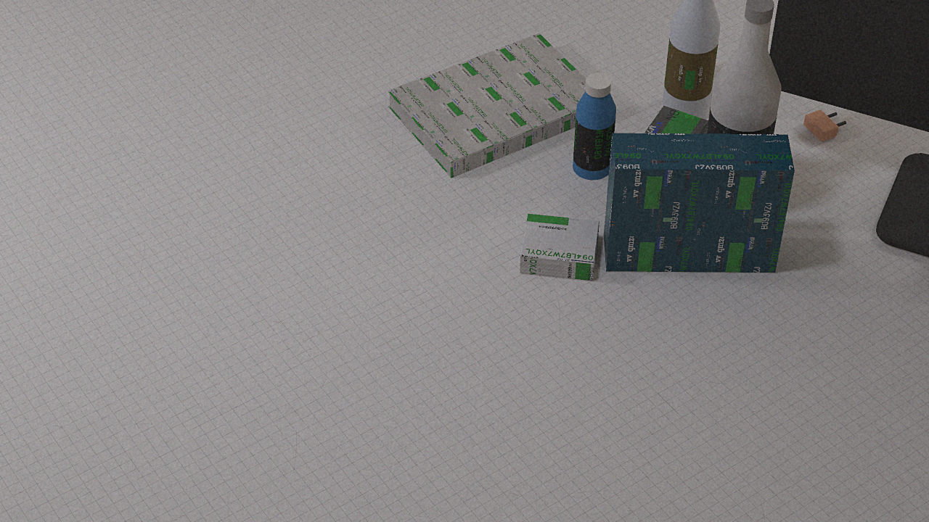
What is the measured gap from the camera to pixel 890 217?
2056mm

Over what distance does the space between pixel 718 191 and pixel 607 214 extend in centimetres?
14.5

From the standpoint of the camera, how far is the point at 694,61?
2113 mm

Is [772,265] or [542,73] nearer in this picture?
[772,265]

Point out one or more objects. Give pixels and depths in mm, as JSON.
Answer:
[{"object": "bottle", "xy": [594, 128], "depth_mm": 2055}]

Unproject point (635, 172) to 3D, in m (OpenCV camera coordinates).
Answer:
(0.187, -0.097, 1.893)

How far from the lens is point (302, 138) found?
85.30 inches

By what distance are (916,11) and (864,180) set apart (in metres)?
0.276

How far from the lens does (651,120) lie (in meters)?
2.192

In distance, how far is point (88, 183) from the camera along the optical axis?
210.8cm

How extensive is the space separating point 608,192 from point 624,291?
0.115 meters

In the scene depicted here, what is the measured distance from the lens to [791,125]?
7.172 feet

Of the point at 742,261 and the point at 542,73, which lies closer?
the point at 742,261

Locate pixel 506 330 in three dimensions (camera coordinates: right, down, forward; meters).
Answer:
(0.047, 0.079, 1.940)

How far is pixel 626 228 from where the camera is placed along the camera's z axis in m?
1.954

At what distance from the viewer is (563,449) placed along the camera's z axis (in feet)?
5.979

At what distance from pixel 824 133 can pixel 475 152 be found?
1.439 ft

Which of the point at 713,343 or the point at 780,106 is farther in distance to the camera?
the point at 780,106
